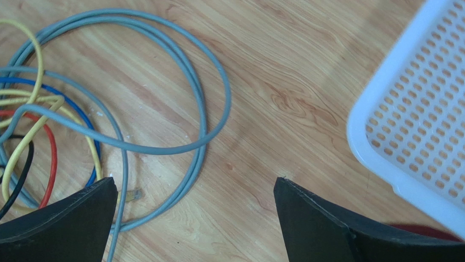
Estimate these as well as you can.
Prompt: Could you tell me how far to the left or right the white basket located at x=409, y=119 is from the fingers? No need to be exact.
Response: right by 24 cm

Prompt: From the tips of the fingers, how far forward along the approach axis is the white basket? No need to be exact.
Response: around 14 cm

